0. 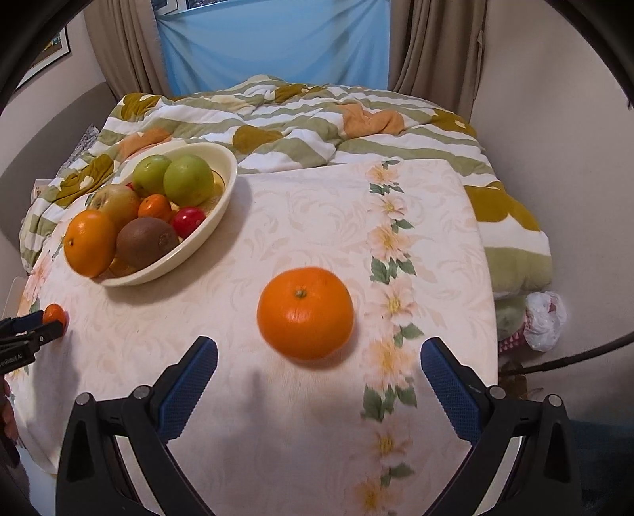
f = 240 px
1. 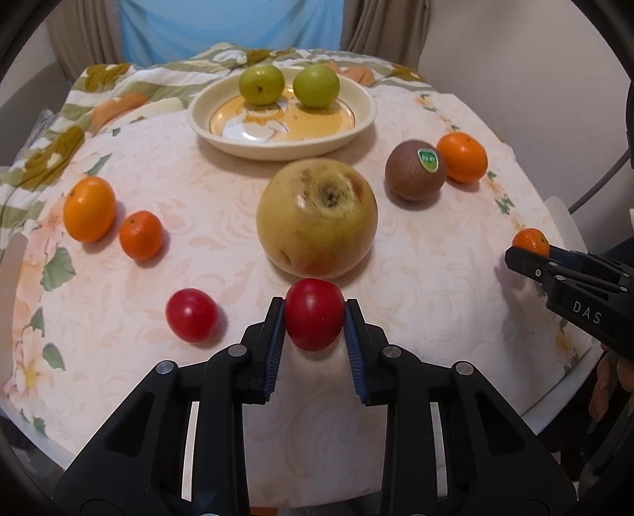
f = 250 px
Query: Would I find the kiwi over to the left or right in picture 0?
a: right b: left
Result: b
